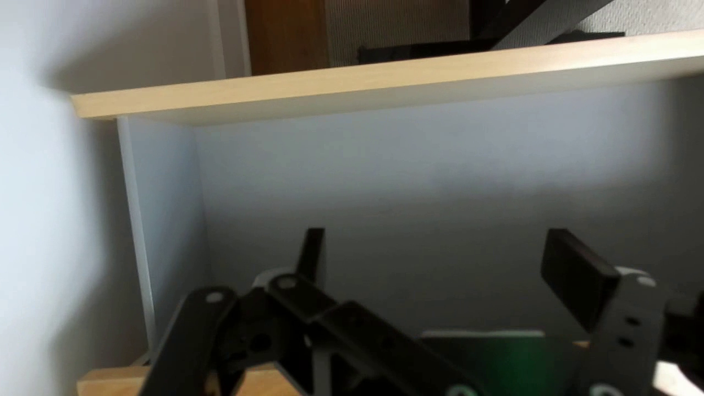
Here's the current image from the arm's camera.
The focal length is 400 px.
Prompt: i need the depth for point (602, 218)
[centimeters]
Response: about 56.4 cm

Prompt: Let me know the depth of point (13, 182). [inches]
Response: about 14.0 in

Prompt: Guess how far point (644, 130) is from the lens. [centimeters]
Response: about 54.6 cm

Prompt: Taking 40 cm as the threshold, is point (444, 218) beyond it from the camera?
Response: yep

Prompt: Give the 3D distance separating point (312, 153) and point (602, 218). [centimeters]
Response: about 41.8 cm

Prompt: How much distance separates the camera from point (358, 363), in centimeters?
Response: about 8.2 cm

